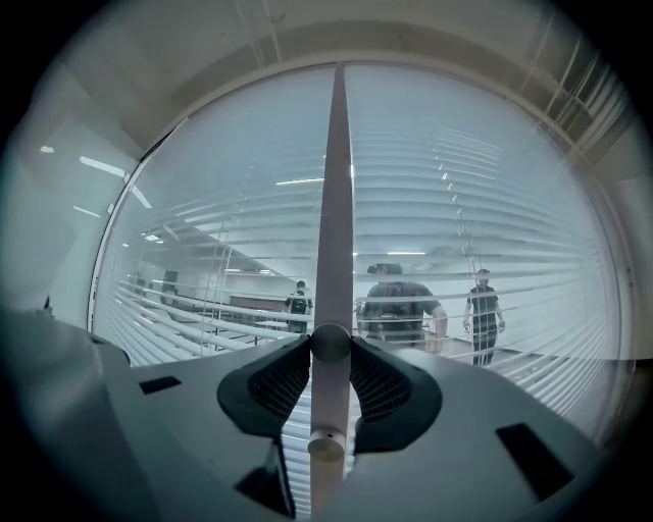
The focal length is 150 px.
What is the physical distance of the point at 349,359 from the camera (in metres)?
0.112

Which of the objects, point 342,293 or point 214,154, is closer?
point 342,293

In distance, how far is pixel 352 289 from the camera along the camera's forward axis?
130mm

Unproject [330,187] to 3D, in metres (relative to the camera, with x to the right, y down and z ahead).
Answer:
(0.003, -0.078, 0.157)

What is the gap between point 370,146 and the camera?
7.52 inches

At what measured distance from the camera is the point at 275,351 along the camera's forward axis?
0.268 ft

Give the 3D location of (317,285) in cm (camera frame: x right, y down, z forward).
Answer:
(-0.8, 2.3, 13.3)

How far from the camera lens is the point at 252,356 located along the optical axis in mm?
70

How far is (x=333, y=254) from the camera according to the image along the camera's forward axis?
14.0 cm

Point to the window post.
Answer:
[335,203]

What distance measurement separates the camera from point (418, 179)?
168 millimetres

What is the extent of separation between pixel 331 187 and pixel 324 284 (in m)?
0.104

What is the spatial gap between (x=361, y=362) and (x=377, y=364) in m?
0.024

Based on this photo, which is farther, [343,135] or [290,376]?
[343,135]

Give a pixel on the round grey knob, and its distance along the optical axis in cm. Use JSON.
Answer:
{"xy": [331, 342], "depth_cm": 11.4}

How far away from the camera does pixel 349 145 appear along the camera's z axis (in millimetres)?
175

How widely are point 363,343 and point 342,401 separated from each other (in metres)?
0.062

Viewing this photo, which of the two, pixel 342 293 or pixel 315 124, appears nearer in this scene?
pixel 342 293

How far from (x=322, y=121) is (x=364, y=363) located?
1.234ft
